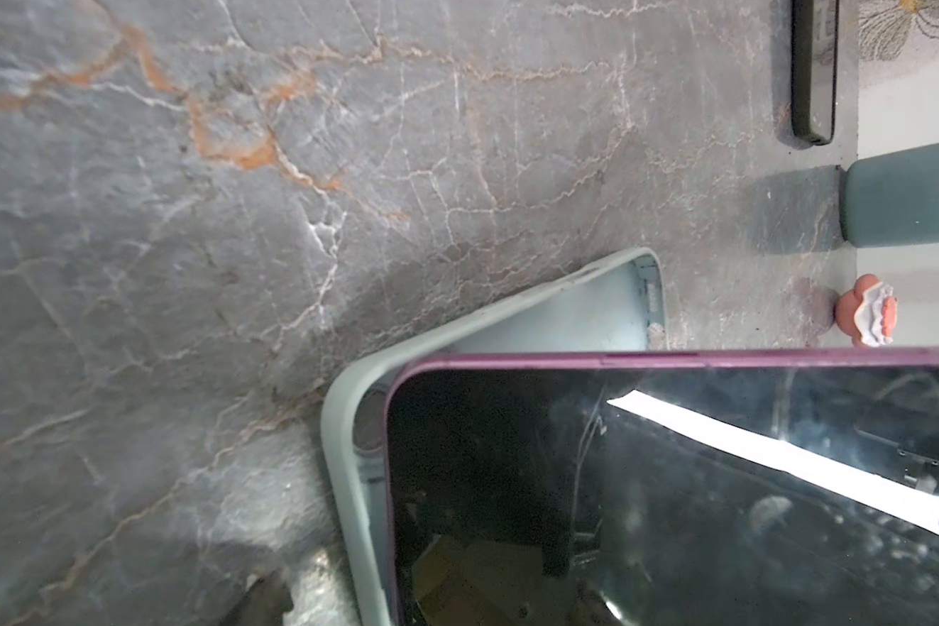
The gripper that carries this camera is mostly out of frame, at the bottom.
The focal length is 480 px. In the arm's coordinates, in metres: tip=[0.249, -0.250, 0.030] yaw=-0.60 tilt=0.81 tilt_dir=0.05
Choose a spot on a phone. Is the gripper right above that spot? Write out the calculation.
Phone: at (739, 485)
Where the gripper would land: (372, 572)
Offset right in the image ≈ 0.050 m
Offset up in the image ≈ 0.021 m
Image right, in the arm's axes = (cos(yaw), sin(yaw)) = (cos(-0.60), sin(-0.60)) = (0.825, -0.565)
Image up, in the arm's axes = (-sin(yaw), cos(yaw)) = (0.565, 0.825)
Move = offset right * image right + offset up * image up = 0.050 * (0.825, -0.565) + 0.021 * (0.565, 0.825) = (0.053, -0.011) m
Target = tip + move = (0.249, -0.250) + (0.053, -0.011) = (0.302, -0.261) m
Distance to move = sqrt(0.053^2 + (-0.011)^2) = 0.054 m
Lined up (within 0.02 m)? 0.054 >= 0.02, so no
